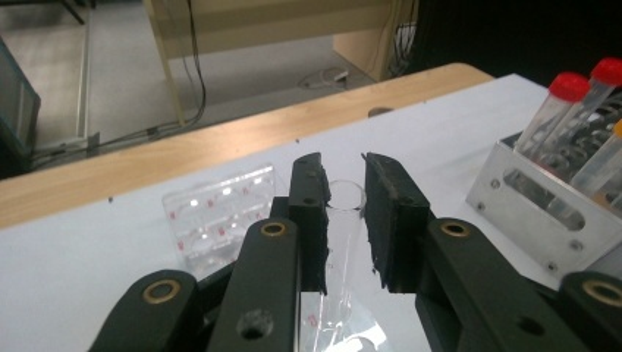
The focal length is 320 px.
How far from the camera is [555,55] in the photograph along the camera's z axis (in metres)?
0.948

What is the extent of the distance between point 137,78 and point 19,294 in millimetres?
2043

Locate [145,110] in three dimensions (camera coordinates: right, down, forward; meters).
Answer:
(-0.875, -0.347, 1.684)

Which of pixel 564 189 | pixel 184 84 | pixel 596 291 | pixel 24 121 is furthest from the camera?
pixel 184 84

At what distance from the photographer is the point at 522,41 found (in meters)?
1.029

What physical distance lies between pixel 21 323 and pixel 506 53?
1343 millimetres

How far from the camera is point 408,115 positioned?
42.0 cm

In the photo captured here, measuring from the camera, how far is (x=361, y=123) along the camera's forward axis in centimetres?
40.2

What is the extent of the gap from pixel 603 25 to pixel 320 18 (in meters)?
1.062

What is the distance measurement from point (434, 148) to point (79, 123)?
178.0 cm

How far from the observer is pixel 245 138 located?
408mm

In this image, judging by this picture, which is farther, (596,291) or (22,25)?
(22,25)

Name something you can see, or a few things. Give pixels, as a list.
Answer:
- clear open-top tube (341,220)

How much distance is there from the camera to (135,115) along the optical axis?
1.650 metres

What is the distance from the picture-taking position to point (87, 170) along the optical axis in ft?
1.170

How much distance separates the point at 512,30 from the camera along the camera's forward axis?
1.048m

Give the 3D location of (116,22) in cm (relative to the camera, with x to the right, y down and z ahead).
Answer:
(-163.1, -129.0, 265.5)

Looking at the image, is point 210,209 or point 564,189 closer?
point 210,209
